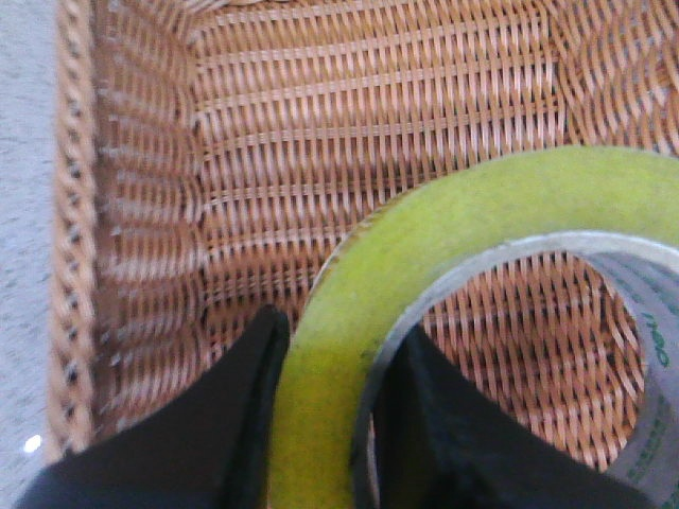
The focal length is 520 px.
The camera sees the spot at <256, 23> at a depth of 26.0 centimetres.
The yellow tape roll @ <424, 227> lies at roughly 9.3 centimetres from the camera.
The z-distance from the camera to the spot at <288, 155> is 24.9 centimetres.
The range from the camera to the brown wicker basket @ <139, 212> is 20.5 centimetres.
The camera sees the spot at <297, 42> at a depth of 25.9 centimetres.
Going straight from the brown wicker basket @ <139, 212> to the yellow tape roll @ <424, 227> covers 14.6 centimetres.
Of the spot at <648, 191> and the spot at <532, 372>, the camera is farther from the spot at <532, 372>.
